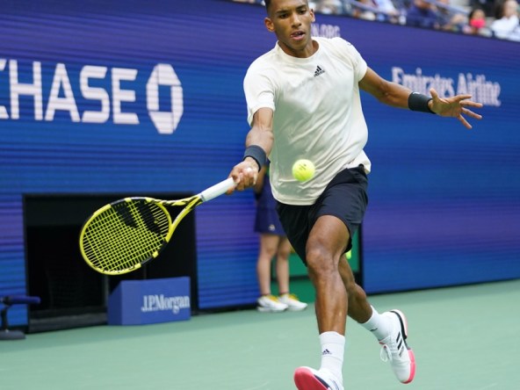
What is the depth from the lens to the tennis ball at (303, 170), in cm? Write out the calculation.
Edges: (291, 170), (315, 170)
Actual size across the line of sight: about 11.6 cm
Size in the image = 315 - 291 = 24 px
Focal length: about 1080 px
Distance = focal length * actual size / size in the image = 1080 * 11.6 / 24 = 522.0 cm
